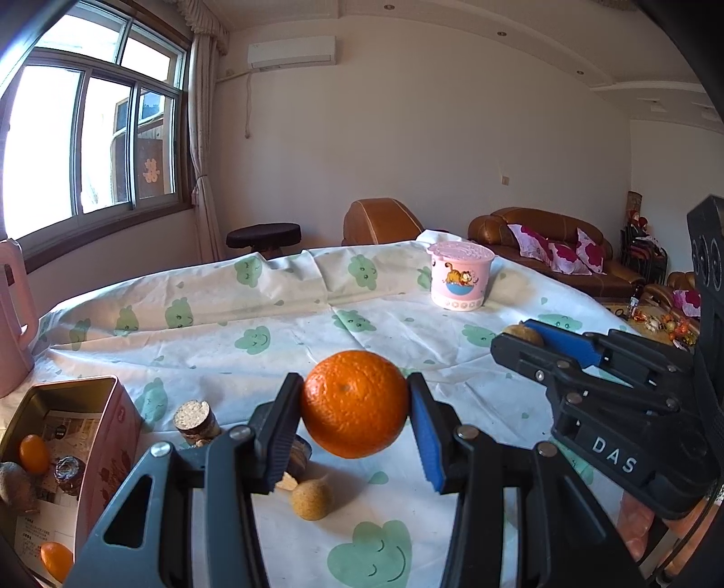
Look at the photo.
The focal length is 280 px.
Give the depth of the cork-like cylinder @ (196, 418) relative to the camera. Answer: The camera is 0.166 metres from the cork-like cylinder @ (196, 418).
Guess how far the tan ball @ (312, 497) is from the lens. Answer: Maybe 0.125 metres.
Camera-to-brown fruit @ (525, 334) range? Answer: About 0.135 metres from the camera.
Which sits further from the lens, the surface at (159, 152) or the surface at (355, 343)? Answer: The surface at (159, 152) sits farther back.
